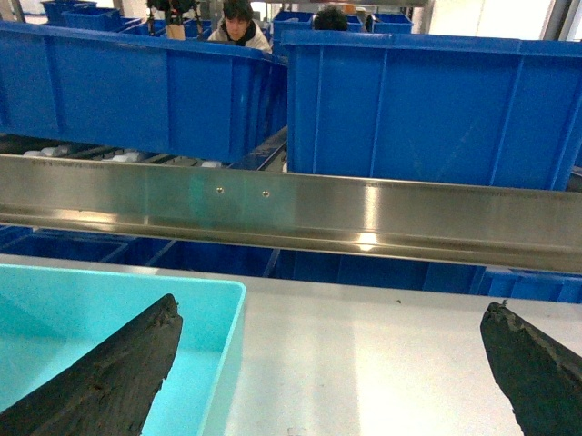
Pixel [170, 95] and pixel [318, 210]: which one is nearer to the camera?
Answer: Pixel [318, 210].
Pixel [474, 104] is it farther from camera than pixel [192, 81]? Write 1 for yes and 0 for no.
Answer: 0
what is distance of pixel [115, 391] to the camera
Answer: About 7.2 cm.
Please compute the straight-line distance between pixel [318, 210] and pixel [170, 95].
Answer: About 31.2 cm.
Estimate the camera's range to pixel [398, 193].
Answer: About 41.5 cm.
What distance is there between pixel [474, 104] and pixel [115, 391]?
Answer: About 41.3 cm.
